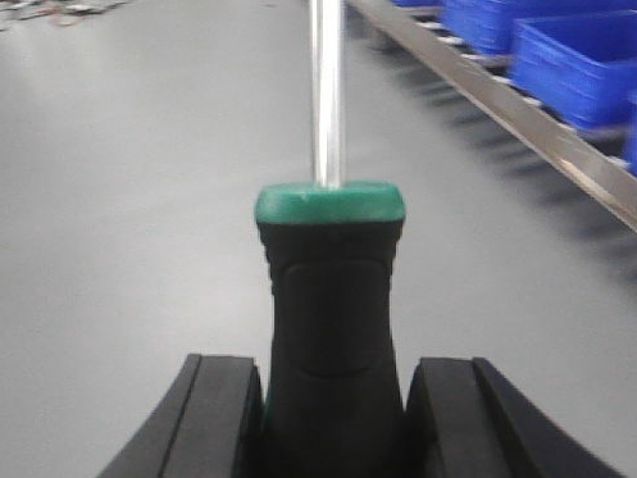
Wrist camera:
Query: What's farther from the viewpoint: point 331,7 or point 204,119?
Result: Point 204,119
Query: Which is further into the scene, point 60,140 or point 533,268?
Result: Point 60,140
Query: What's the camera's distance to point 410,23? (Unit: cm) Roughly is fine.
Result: 209 centimetres
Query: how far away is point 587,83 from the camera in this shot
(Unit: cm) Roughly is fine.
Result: 144 centimetres
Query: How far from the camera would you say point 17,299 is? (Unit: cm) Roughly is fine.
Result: 176 centimetres
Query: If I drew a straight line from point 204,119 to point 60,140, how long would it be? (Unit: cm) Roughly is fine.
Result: 54 centimetres
